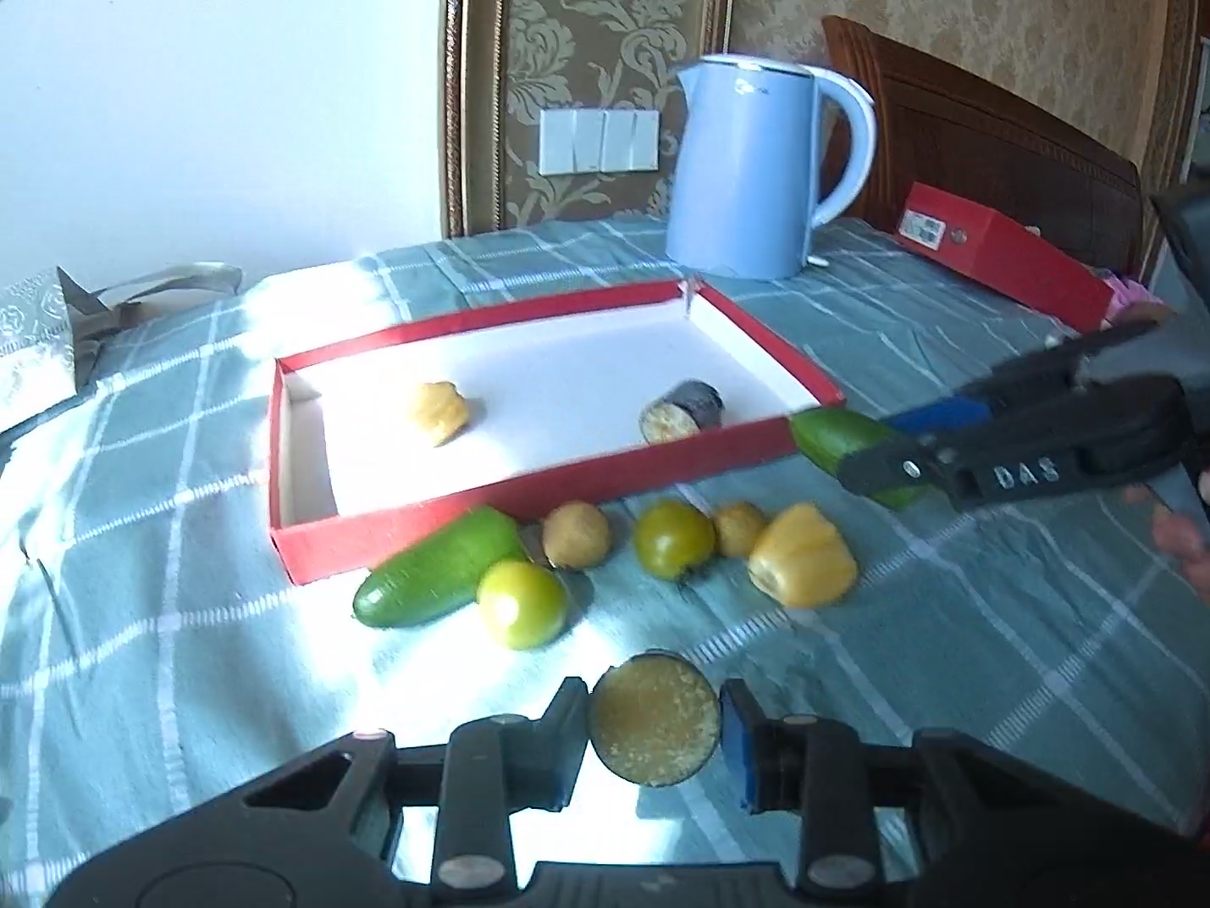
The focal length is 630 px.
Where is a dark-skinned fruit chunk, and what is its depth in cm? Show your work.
Position in the image: (654, 721)
Opposite edges: (624, 661), (685, 779)
Size in pixels = √((685 - 624)² + (779 - 661)²) = 133 px
True size ≈ 3.0 cm
Distance = focal length · true size / size in pixels = 630 · 3.0 / 133 = 14.2 cm
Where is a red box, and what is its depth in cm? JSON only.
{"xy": [1000, 255], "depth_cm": 63.2}
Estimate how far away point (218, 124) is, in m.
0.467
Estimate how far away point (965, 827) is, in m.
0.064
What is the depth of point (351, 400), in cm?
36.6
